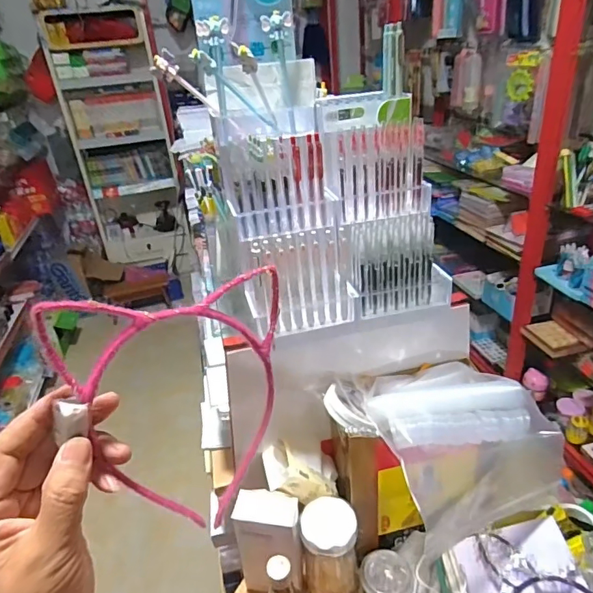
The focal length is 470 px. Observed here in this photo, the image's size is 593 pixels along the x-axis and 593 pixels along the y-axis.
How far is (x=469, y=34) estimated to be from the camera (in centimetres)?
198.3

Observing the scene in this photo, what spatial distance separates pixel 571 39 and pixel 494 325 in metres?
1.134

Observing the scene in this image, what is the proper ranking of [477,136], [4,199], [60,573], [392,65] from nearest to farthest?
[60,573], [392,65], [477,136], [4,199]

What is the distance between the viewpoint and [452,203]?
203.1 cm

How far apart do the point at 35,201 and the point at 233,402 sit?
236.2cm

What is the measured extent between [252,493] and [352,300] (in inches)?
12.78

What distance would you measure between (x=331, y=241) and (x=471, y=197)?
1.450 m

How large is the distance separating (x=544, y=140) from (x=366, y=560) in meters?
1.287

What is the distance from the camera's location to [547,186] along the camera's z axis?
1.454 metres

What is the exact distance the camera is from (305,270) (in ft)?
2.101

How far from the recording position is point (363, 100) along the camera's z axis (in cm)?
69.6

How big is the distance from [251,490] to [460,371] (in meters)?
0.366

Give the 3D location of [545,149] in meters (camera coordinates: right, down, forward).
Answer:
(0.756, -0.448, 1.419)

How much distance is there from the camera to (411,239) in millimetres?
650

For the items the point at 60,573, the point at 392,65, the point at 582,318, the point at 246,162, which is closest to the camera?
the point at 60,573

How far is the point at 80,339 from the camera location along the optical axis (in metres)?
2.616

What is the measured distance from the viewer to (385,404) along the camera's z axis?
674 mm

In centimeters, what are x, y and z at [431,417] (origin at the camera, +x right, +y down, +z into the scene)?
(18.2, 16.3, 62.9)

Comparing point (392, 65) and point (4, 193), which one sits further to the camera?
point (4, 193)

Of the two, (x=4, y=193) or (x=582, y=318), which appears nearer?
(x=582, y=318)

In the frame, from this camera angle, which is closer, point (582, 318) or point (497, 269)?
point (582, 318)

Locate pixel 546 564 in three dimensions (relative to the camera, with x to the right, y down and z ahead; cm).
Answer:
(34.0, 36.5, 63.5)

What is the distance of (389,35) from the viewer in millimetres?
686
